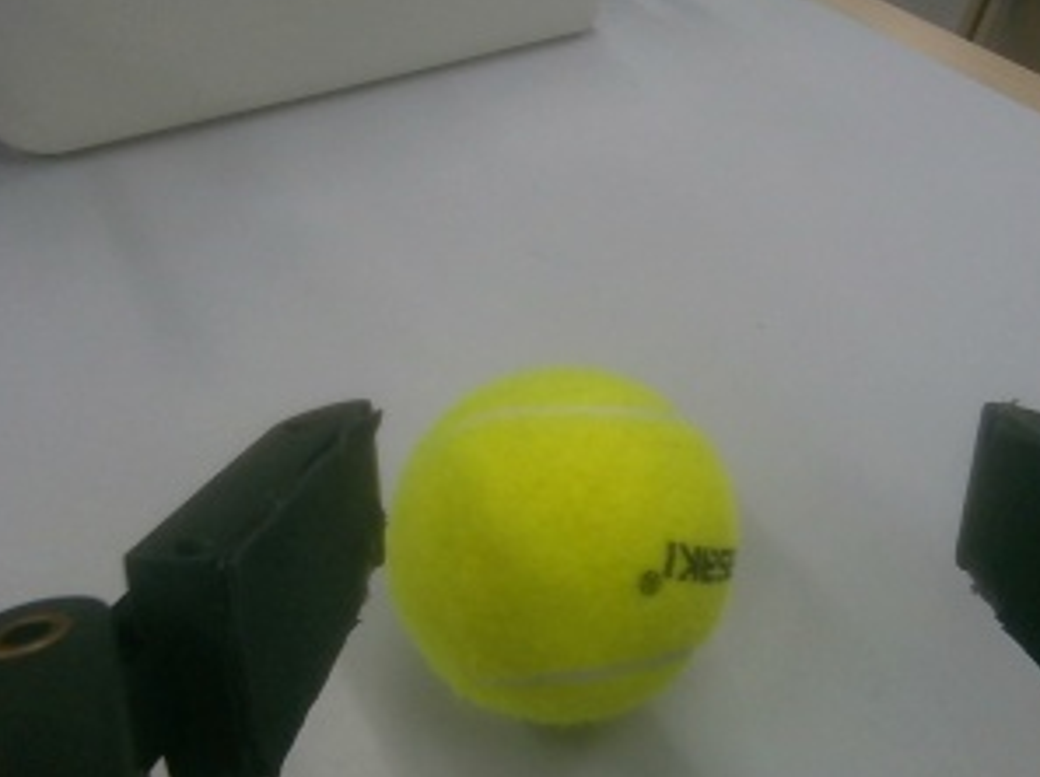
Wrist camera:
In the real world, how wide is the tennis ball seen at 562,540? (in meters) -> 0.060 m
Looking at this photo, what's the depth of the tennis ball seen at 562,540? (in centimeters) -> 11.7 cm
